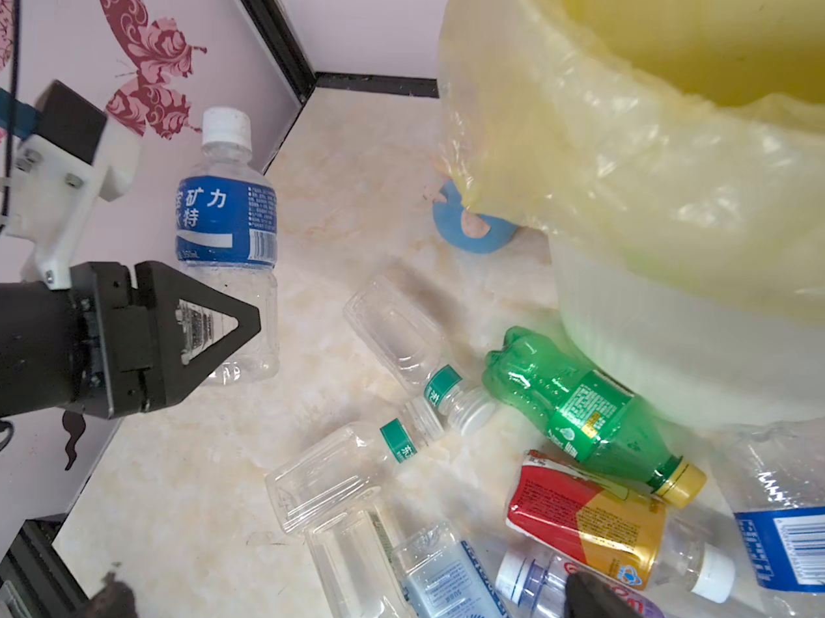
Query: From the fingertips, how far forward (along the gripper axis) is the green soft-drink bottle near 594,419? Roughly is fine. Don't use digits.
Result: one hundred ninety-one millimetres
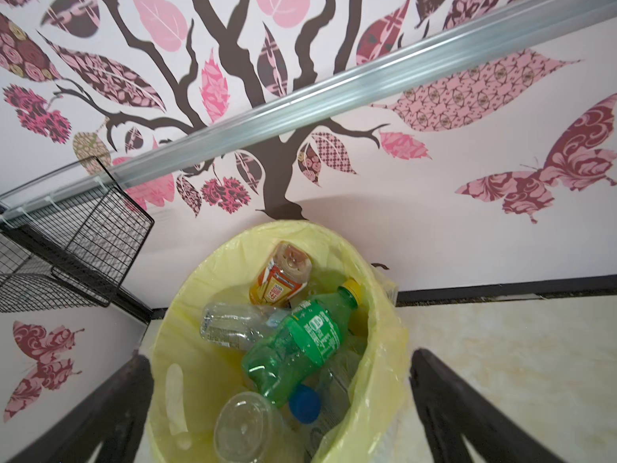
Query: From the fingertips, how far forward (along the gripper axis) is the cap near 303,401? Roughly is fine. Don't use digits.
Result: one hundred five millimetres
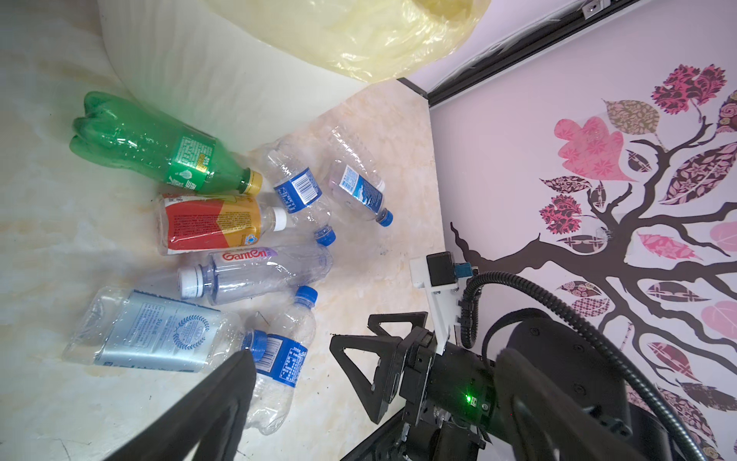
Query: From the fingertips, how far forward (along the gripper axis) is the yellow bag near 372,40? Roughly is fine. Don't use digits.
Result: one hundred thirteen millimetres
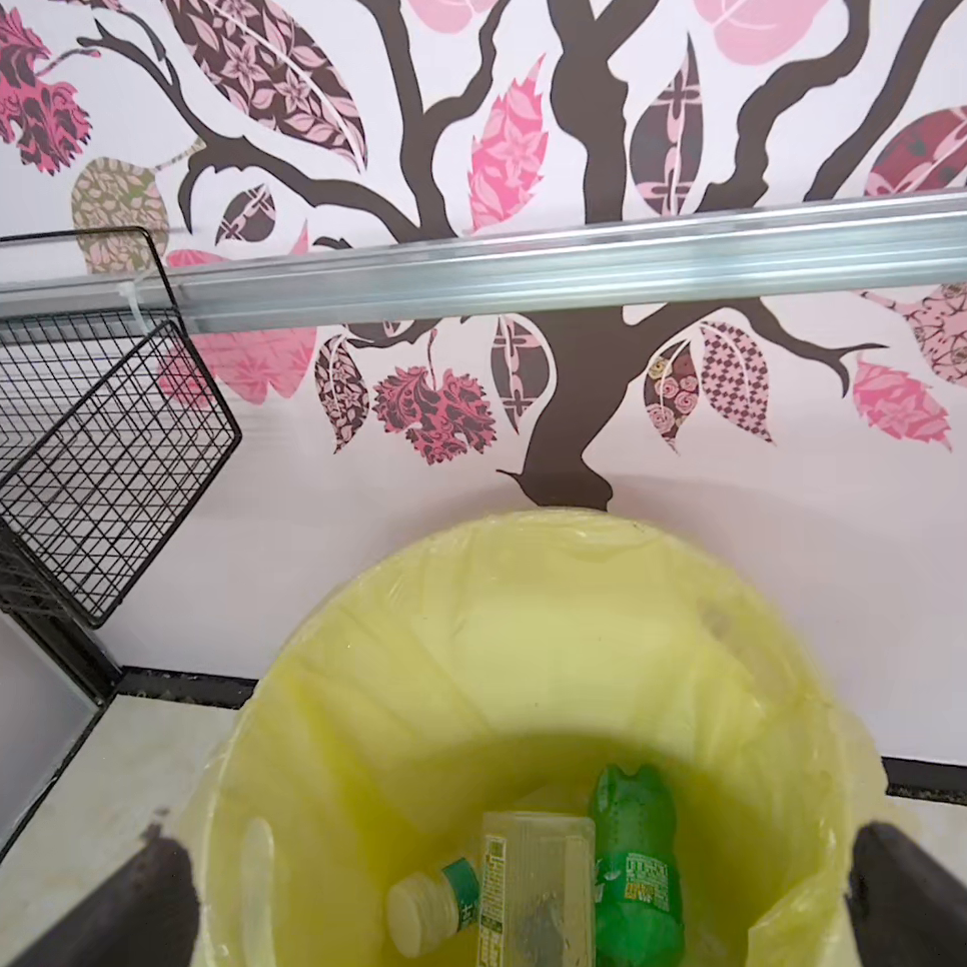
Query: From the fingertips, how far forward (along the gripper axis) is the bin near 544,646? Roughly is fine. Don't use digits.
Result: two hundred seventy-six millimetres
